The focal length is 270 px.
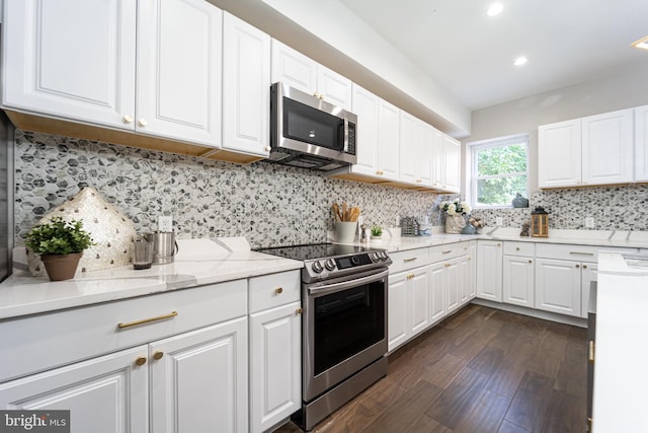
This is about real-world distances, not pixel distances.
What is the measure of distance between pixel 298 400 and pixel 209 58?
1884mm

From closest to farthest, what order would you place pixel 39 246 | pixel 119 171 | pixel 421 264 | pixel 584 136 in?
pixel 39 246
pixel 119 171
pixel 421 264
pixel 584 136

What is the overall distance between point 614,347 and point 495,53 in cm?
305

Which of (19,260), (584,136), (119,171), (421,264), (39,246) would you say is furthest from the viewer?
(584,136)

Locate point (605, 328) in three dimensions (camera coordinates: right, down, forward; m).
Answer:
(0.66, 0.26, 0.62)

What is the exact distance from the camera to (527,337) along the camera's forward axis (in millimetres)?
2568

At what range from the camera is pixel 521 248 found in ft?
10.2

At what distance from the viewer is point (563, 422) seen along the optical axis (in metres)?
1.50

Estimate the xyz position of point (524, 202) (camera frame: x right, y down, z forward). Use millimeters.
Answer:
(2692, -190, 3566)

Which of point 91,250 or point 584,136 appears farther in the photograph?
point 584,136

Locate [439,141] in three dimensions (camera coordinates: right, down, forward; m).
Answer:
(1.47, -0.95, 3.38)

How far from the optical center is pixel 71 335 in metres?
0.83

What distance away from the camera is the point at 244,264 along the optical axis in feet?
4.48

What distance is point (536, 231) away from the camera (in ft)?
11.0

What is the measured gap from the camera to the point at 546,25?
227cm

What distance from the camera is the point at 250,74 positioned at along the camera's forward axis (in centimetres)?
156

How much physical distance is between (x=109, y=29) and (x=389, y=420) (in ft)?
7.77

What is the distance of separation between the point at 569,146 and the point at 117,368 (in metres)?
4.37

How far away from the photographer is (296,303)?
1.43 meters

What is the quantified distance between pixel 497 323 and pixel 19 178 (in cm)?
388

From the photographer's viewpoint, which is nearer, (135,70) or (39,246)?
(39,246)

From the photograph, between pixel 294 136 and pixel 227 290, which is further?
pixel 294 136

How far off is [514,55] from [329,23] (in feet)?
6.67
